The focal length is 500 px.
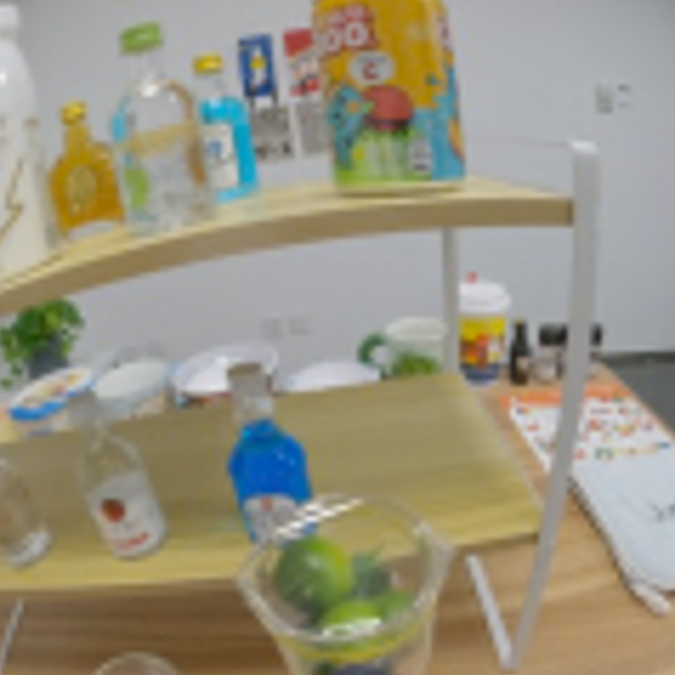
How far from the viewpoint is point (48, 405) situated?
597 mm

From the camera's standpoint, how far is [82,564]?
0.245 m

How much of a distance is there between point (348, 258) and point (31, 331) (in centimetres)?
124.1

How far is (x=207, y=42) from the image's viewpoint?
5.452 feet

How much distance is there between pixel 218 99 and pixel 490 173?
6.196 ft

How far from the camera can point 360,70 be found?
0.167 meters

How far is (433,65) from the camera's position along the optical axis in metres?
0.165

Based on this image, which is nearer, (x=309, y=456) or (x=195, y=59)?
(x=195, y=59)

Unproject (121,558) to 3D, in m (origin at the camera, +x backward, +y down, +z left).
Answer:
(-0.248, 0.123, 0.127)

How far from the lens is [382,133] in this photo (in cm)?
17.5

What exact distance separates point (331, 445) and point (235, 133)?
214mm

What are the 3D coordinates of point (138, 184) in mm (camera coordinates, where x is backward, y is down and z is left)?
(-179, -64, 77)

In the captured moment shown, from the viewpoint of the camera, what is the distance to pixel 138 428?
392mm

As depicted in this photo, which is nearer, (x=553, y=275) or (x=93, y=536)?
(x=93, y=536)

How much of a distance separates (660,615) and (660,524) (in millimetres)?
101

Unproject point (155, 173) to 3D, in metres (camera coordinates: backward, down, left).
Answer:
(-0.178, -0.067, 0.069)

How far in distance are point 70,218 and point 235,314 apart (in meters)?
1.821

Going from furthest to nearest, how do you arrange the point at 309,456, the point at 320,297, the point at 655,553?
1. the point at 320,297
2. the point at 655,553
3. the point at 309,456

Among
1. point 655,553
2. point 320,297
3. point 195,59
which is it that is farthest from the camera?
point 320,297

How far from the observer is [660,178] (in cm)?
193.6

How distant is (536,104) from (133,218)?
2108mm

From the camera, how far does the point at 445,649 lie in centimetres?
32.2

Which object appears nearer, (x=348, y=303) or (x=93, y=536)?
(x=93, y=536)
